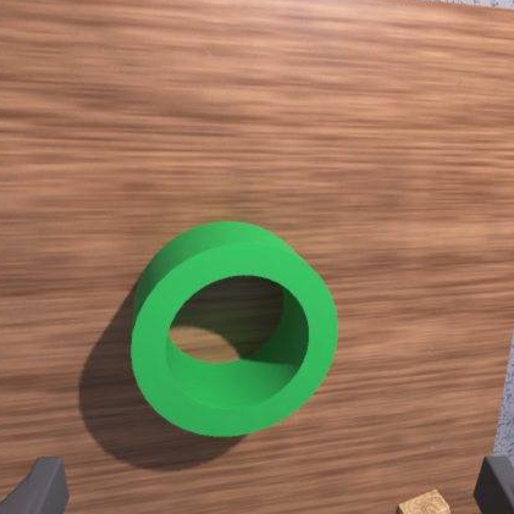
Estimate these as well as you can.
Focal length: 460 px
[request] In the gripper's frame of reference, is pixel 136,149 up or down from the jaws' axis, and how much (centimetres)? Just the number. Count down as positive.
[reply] -4.8
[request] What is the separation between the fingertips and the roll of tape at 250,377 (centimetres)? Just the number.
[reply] 15.4
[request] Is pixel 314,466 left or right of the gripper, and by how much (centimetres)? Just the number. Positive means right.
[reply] 3.9
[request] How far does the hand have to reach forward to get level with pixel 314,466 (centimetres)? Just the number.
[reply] 14.8
